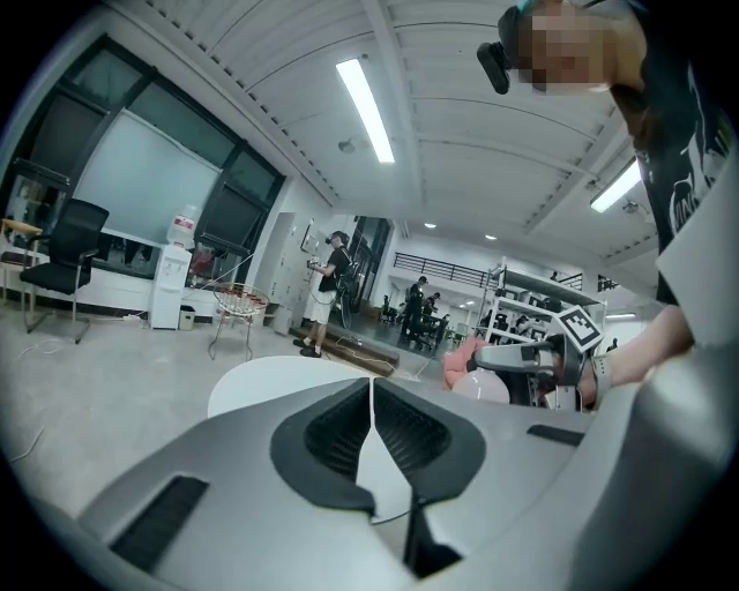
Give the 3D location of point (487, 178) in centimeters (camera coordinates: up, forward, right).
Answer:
(152.7, 179.0, 155.1)

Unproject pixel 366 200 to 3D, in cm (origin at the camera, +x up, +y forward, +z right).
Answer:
(190.0, 327.9, -6.3)

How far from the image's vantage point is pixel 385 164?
7.227 feet

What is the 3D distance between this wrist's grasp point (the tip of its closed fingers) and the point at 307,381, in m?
0.477

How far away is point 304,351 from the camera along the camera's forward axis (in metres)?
2.097

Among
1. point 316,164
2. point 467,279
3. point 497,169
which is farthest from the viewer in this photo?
point 467,279

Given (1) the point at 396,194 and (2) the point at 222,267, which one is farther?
(1) the point at 396,194

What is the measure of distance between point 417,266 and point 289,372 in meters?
4.873

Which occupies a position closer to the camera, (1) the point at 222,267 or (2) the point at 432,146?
(2) the point at 432,146

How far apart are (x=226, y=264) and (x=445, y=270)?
195.96 inches

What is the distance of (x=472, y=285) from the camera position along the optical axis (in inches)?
175.78

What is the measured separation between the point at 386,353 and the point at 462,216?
2.647 metres

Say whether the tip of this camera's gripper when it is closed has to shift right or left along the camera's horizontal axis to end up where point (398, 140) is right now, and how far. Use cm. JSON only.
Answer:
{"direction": "right", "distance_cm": 34.7}

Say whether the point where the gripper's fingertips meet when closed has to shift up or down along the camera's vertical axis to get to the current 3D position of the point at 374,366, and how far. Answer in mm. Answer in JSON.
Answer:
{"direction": "down", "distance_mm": 938}

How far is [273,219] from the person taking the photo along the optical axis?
243.5 centimetres

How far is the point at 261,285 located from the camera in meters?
2.273

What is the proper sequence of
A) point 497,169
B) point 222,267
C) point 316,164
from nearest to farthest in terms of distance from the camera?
point 497,169
point 222,267
point 316,164

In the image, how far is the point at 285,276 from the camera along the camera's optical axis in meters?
2.422

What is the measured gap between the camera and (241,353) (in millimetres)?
1518

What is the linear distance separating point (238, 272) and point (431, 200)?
344.7 centimetres

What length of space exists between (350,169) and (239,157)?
5.647 ft

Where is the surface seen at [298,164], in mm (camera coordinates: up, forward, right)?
(2119, 2351, -1160)

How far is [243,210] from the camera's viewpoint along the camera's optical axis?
7.049 ft

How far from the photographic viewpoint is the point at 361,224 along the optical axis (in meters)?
4.722

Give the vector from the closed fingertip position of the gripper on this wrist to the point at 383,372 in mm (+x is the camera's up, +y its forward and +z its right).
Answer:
(-1010, 2144, 185)

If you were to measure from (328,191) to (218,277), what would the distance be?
100.30 inches

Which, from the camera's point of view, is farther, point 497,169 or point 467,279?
point 467,279
